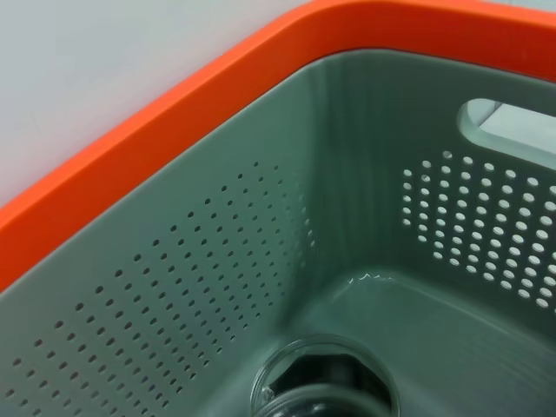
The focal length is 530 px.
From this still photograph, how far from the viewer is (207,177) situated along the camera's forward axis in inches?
9.15

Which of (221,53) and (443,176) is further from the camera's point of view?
(443,176)

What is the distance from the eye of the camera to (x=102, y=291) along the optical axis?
0.220m

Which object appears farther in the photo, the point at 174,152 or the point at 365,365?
the point at 365,365

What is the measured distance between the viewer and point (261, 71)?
0.747ft

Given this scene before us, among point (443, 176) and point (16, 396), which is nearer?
point (16, 396)

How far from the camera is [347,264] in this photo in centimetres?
34.3

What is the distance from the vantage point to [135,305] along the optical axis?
238 mm

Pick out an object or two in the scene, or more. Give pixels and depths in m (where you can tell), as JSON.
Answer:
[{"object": "glass teacup", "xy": [321, 382]}, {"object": "bin", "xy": [217, 286], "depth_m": 0.273}]

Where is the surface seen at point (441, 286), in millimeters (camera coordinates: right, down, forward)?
(104, 46, 328)

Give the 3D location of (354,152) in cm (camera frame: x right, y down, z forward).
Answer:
(4.4, -3.1, 28.1)

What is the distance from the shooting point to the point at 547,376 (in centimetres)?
29.1

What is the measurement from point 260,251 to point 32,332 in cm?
11.9

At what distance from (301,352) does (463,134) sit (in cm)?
15.5

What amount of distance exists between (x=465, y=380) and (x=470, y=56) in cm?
18.0

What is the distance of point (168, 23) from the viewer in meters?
0.206

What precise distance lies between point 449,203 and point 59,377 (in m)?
0.202

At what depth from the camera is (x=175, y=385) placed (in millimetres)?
286
